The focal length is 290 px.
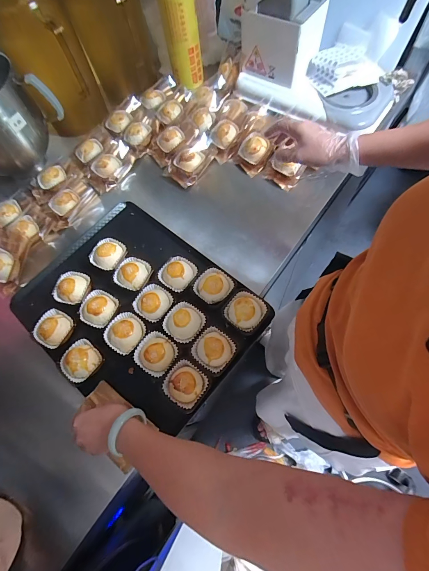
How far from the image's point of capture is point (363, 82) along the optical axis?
752mm

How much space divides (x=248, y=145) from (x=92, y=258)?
0.448 metres

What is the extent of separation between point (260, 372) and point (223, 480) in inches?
43.92

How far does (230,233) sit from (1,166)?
0.598 meters

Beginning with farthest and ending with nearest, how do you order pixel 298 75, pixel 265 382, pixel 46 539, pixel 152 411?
pixel 265 382
pixel 298 75
pixel 46 539
pixel 152 411

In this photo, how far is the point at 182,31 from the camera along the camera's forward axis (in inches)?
29.93

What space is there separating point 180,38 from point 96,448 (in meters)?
0.969

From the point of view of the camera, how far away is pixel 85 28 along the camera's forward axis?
78.9 centimetres

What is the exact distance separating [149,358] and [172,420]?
0.111 metres

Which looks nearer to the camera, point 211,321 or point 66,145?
point 211,321

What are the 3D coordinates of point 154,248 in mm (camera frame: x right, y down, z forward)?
(-134, -84, 645)

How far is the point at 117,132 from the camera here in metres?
0.804

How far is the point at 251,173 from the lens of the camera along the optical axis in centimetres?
72.1

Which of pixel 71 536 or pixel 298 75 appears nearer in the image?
pixel 71 536

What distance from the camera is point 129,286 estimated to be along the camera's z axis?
1.899ft

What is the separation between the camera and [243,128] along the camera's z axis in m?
0.711

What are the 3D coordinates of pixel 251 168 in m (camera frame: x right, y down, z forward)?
(0.091, -0.290, 0.720)

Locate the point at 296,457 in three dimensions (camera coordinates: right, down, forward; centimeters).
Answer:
(32.5, 67.9, 114.3)

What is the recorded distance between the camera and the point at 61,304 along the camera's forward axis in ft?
1.892

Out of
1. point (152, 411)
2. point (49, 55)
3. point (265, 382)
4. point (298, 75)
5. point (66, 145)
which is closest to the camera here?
point (152, 411)

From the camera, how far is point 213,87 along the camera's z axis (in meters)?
0.814

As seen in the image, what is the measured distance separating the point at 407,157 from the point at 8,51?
853mm

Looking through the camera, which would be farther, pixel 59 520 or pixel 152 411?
pixel 59 520
